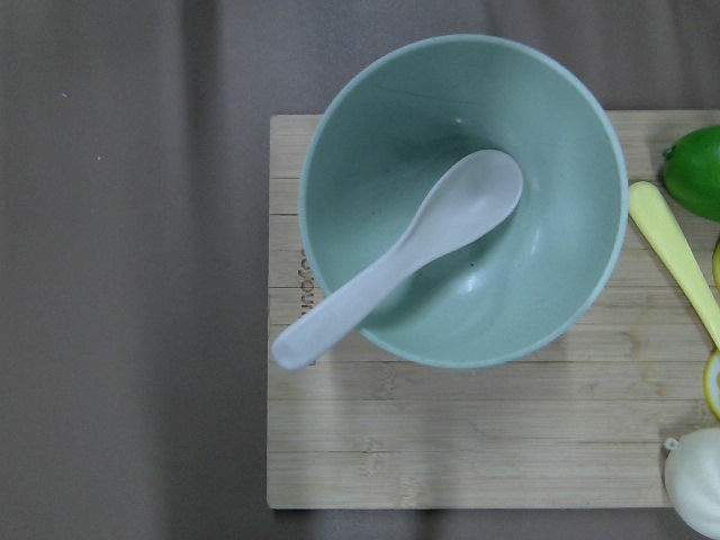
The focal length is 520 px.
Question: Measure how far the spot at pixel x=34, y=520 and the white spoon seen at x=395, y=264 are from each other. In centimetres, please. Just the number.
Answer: 28.4

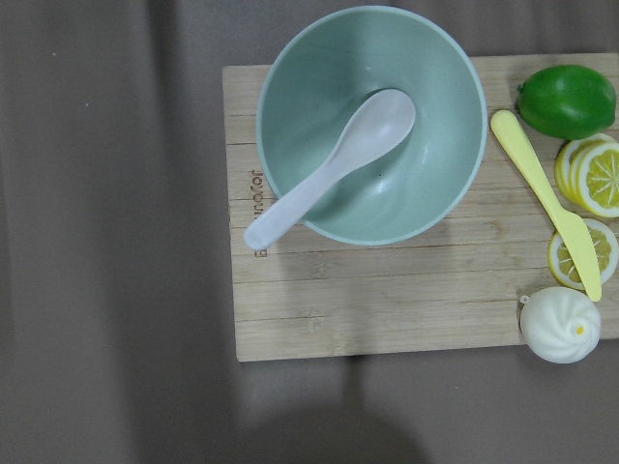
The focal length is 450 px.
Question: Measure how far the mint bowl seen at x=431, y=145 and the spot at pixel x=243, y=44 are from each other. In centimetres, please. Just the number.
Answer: 18.3

